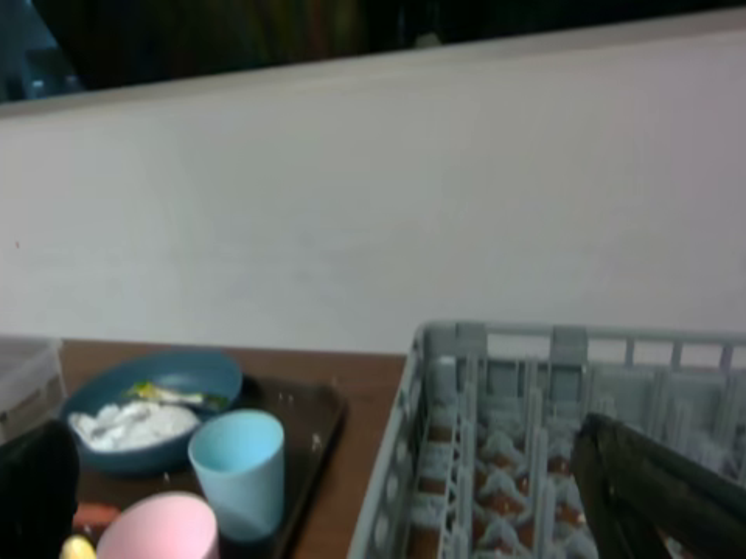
sideways alignment to the pink-white cup: Left: 11 centimeters.
TCP advance needed to reach the pink-white cup: 18 centimeters.
